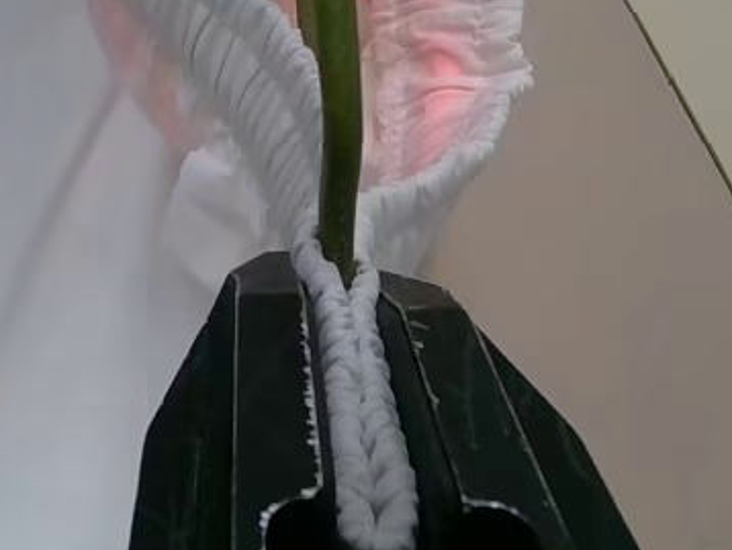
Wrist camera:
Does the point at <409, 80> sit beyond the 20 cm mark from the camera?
Nope.
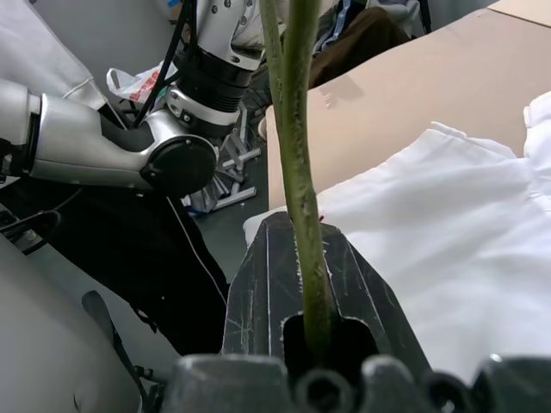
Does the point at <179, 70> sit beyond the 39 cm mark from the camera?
Nope.
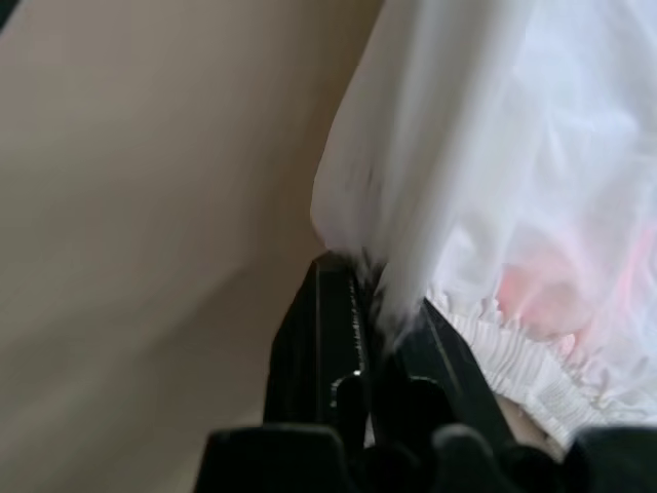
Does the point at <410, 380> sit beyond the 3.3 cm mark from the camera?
Yep.
